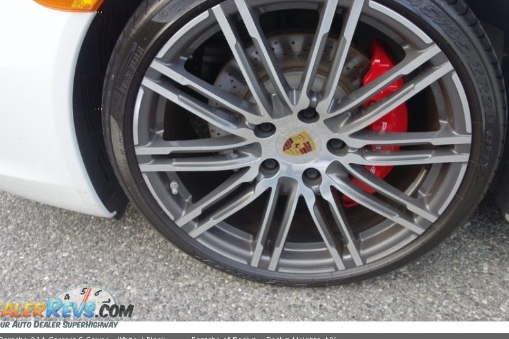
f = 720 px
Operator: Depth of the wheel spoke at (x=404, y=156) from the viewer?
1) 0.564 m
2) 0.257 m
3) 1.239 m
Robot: 3) 1.239 m
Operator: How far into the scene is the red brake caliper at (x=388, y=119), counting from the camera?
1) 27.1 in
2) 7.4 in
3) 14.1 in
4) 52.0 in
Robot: 4) 52.0 in
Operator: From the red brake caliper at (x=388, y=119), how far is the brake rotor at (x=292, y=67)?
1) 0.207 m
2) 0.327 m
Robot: 1) 0.207 m
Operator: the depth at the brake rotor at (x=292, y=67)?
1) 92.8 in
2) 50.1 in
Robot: 2) 50.1 in
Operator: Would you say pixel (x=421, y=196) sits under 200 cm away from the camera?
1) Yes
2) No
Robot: 1) Yes
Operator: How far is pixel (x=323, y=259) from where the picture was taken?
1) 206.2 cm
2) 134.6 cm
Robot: 2) 134.6 cm
